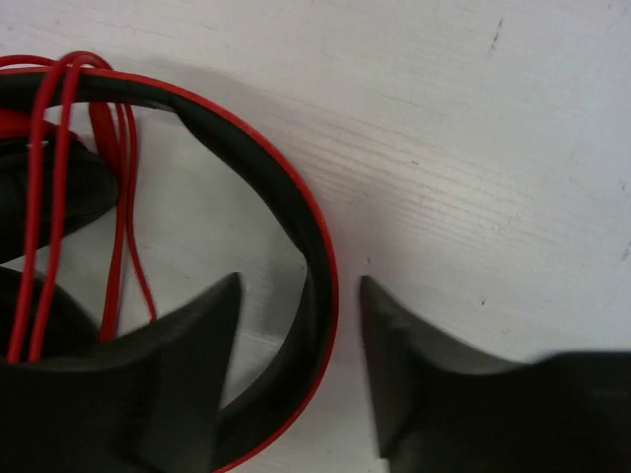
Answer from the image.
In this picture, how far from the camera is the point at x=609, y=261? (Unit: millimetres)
It's 167 mm away.
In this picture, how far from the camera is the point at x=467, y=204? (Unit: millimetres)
Estimated at 172 mm.
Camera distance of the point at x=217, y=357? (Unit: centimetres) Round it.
It's 11 cm away.
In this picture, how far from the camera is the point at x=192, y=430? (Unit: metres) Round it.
0.09 m.
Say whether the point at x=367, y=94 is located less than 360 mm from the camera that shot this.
Yes.
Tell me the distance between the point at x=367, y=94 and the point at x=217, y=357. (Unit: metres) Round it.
About 0.13 m apart.
